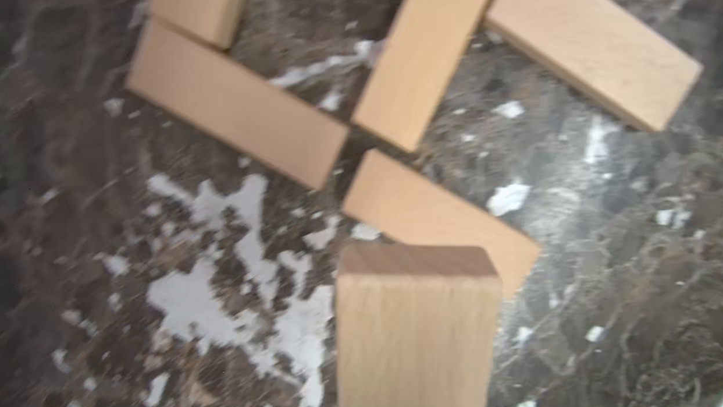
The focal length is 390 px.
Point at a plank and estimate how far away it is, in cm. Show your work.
Pixel: (183, 75)
Opposite edges: (136, 51), (336, 159)
Span in pixels = √((336 − 136)² + (159 − 51)²) = 227 px
Real span ≈ 9.0 cm
Depth = focal length × real span / span in pixels = 390 × 9.0 / 227 = 15.5 cm
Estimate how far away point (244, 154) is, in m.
0.183
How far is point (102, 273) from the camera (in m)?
0.195
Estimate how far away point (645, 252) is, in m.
0.195
